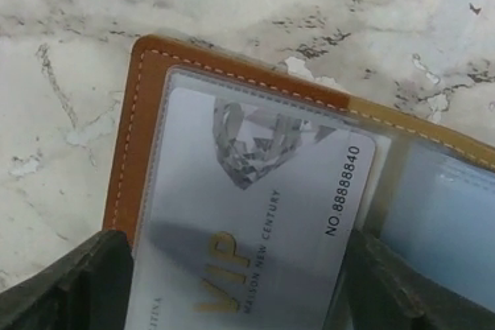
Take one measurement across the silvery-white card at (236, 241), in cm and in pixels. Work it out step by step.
True size ≈ 5.2 cm
Edges: (143, 215), (338, 271)
Size in the image = √((338 − 143)² + (271 − 215)²) = 203 px
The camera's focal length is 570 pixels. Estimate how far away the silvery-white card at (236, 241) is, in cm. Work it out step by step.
Distance from the camera = focal length × true size ÷ size in the image = 570 × 5.2 ÷ 203 = 14.6 cm
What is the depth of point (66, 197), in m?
0.181
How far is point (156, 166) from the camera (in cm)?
14.6
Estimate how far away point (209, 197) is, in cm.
14.3
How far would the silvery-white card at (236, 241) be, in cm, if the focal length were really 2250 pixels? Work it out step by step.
Distance from the camera = focal length × true size ÷ size in the image = 2250 × 5.2 ÷ 203 = 57.6 cm
